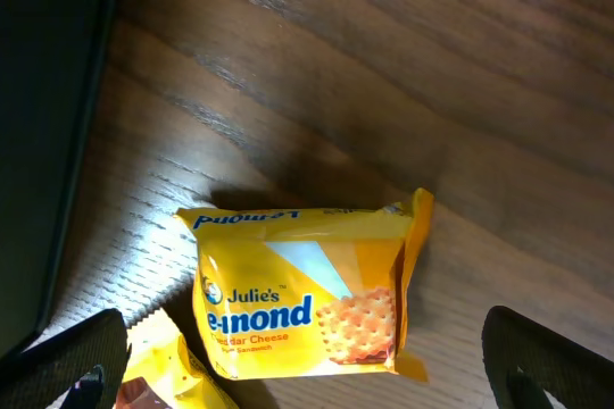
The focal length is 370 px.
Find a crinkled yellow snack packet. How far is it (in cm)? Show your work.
Location: (306, 268)
Edges: (303, 375), (304, 210)
Size in pixels = √((304 - 303)² + (375 - 210)²) = 165 px
Actual size ≈ 5.0 cm
Depth = focal length × actual size / size in pixels = 370 × 5.0 / 165 = 11.2 cm
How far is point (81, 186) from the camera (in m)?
0.13
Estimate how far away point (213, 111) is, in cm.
11.7
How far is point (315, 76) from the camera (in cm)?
11.2
